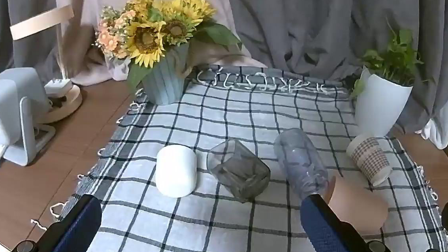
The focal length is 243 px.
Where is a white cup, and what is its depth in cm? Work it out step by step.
Location: (175, 169)
Opposite edges: (176, 144), (176, 197)
Apparent span = 197 - 144 = 53 px
True span ≈ 8.5 cm
Depth = focal length × true span / apparent span = 243 × 8.5 / 53 = 39.0 cm
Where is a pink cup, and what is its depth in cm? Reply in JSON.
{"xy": [358, 207], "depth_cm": 28.3}
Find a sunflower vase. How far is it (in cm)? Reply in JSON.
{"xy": [163, 84], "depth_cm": 57.8}
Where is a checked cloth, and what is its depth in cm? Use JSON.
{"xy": [203, 237], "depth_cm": 32.5}
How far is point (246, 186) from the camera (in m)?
0.346
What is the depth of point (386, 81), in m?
0.402
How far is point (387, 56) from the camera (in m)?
0.410
